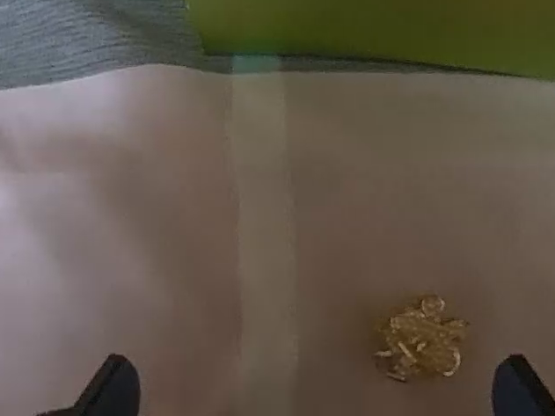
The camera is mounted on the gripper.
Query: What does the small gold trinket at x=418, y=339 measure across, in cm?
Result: 2.1 cm
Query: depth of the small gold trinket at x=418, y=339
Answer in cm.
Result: 12.8 cm
